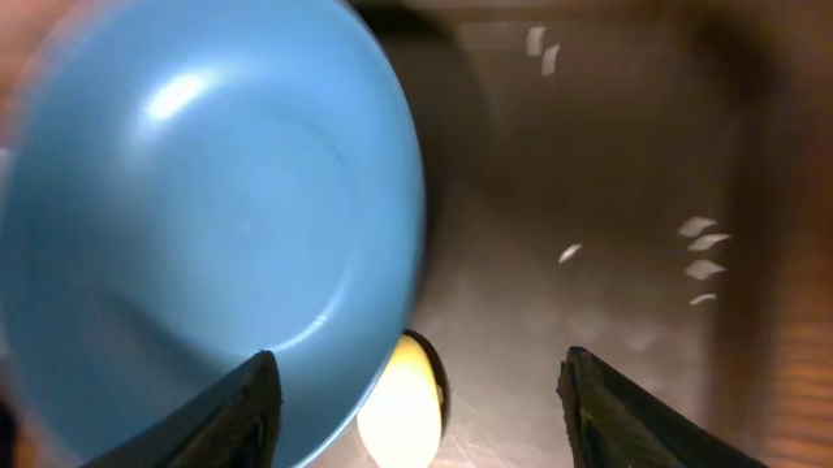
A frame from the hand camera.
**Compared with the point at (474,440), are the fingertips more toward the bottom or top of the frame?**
The fingertips are closer to the top edge than the point at (474,440).

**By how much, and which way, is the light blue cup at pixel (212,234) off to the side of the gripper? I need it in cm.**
9.8 centimeters left to line up with the light blue cup at pixel (212,234).

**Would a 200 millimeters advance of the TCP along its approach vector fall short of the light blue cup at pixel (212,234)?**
no

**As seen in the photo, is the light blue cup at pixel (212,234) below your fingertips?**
No.

